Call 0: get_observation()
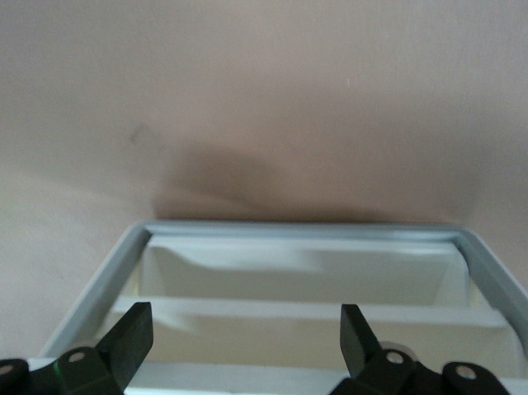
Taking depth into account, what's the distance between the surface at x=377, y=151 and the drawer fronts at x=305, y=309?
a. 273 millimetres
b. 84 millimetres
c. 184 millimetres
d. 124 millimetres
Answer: d
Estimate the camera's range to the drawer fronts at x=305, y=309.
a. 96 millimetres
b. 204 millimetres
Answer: b
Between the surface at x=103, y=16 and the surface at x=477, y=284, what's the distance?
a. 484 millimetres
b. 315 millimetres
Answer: b
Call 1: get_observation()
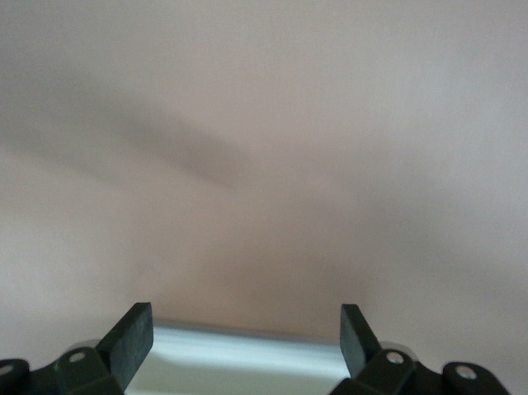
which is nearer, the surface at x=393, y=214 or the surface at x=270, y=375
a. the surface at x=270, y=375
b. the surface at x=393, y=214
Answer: b
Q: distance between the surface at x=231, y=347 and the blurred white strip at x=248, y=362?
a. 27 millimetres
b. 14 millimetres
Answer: a
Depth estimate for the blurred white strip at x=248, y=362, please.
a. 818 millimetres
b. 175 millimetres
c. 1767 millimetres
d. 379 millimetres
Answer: d
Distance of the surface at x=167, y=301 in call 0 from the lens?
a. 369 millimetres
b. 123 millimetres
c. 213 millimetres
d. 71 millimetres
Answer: c
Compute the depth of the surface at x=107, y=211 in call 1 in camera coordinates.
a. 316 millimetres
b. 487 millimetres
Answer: a
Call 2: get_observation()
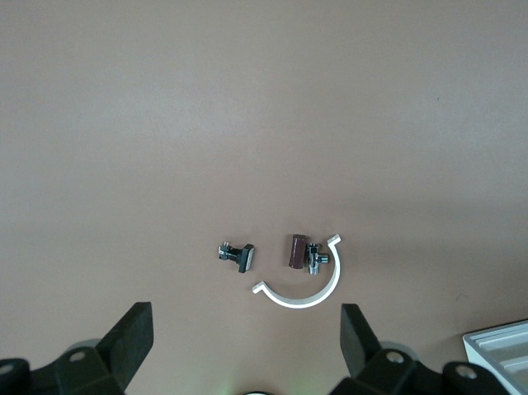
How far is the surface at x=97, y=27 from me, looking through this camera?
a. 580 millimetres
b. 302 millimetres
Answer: a
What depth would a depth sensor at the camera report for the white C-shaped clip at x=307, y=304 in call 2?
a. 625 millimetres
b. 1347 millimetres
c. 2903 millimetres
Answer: a
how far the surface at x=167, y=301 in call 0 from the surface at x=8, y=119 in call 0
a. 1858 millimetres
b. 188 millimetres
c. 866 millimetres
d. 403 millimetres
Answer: b
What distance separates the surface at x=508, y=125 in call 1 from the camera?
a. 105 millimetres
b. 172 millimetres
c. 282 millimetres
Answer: c
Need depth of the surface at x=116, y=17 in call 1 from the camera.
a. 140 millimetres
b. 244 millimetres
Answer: b
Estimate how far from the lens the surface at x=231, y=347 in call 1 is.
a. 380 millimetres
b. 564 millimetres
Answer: a
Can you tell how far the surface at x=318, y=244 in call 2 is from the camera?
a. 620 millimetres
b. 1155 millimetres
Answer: a
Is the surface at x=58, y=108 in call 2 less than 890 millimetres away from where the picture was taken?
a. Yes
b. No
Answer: a
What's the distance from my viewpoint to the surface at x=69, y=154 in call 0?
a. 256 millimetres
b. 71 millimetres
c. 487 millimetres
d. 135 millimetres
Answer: a
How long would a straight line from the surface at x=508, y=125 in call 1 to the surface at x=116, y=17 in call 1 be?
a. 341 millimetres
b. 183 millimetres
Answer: a
